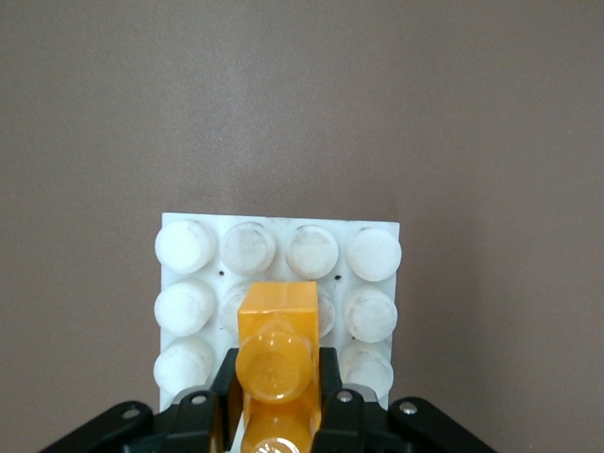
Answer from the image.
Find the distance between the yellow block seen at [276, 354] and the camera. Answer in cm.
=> about 12.3 cm
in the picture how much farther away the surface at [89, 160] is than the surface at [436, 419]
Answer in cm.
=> about 9.4 cm
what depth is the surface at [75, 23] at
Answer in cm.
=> about 19.3 cm
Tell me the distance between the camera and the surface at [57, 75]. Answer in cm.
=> about 19.4 cm
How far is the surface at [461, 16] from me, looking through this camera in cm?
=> about 19.9 cm
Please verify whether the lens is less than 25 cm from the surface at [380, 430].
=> yes
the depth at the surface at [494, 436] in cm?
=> about 21.4 cm
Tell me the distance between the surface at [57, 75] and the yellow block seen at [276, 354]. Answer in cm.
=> about 18.9 cm
